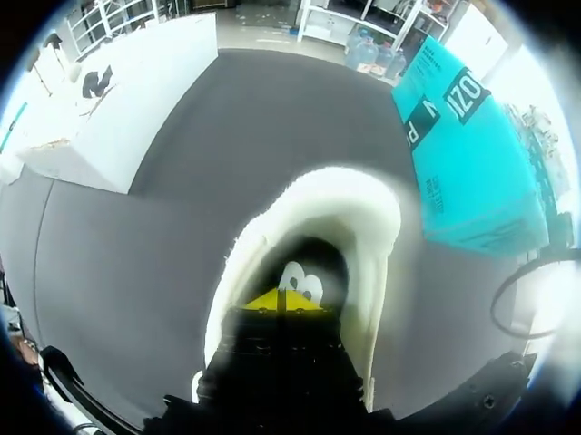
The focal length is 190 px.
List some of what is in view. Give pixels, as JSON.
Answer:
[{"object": "white shoe", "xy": [369, 226]}]

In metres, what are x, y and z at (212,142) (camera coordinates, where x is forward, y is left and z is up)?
(0.183, 0.077, 0.081)

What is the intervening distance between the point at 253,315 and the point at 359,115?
26.7 cm

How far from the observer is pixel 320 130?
0.674ft

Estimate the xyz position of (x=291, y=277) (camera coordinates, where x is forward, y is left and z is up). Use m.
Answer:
(0.126, -0.005, -0.040)

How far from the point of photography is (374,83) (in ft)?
0.871

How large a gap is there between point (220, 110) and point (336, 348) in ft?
0.822

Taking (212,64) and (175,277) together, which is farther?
(212,64)

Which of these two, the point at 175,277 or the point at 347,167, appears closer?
the point at 175,277

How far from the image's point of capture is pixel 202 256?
0.150 meters

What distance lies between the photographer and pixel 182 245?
0.150 meters

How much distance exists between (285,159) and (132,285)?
0.649 ft

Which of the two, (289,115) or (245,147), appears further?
(289,115)

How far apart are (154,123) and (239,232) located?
0.168 meters

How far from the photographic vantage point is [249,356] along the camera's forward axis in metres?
0.060

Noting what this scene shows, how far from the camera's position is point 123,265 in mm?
134

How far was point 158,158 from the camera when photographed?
0.559 ft

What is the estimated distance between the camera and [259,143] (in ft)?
0.620
